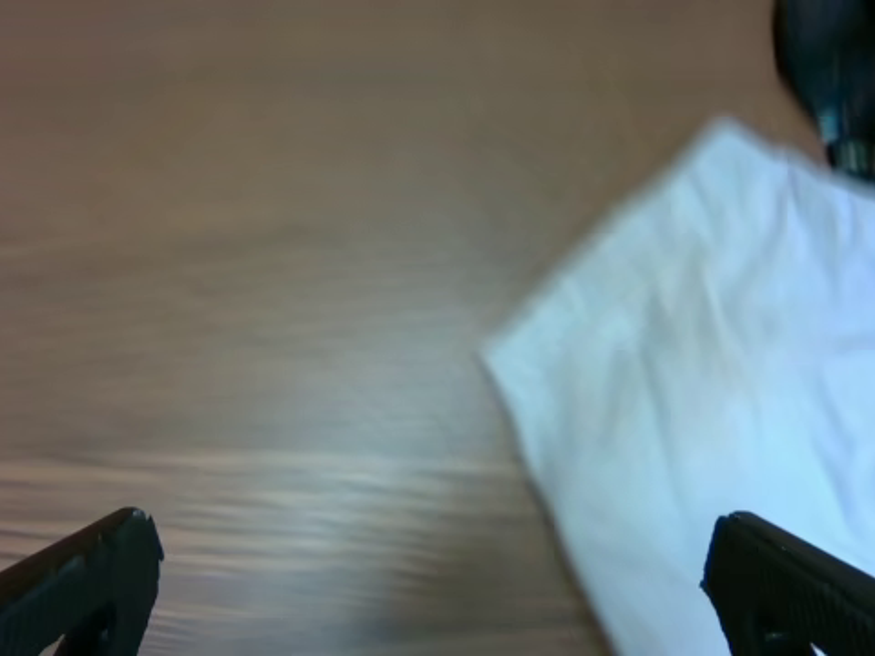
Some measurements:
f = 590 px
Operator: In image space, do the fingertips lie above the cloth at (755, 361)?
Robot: no
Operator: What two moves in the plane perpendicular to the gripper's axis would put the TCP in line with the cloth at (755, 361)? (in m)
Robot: right: 0.14, down: 0.05
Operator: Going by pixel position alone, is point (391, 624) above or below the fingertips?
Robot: below
